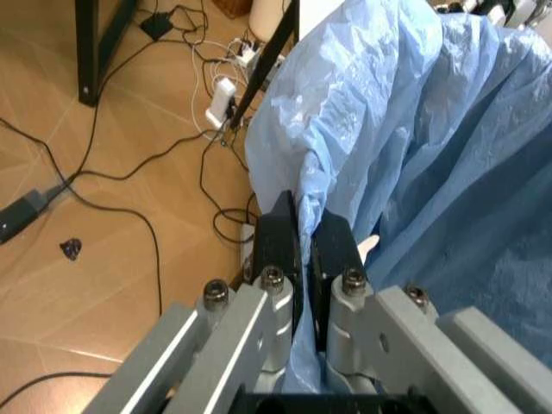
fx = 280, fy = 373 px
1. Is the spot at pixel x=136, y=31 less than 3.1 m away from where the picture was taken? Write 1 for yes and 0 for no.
1
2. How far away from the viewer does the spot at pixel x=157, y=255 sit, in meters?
~0.936 m
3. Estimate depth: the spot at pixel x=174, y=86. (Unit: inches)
~51.4 in
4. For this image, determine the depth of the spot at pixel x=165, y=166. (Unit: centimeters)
~109.8 cm
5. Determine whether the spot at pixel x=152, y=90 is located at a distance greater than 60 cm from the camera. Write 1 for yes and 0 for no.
1
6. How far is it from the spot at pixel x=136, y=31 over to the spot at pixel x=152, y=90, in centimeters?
~29.8 cm
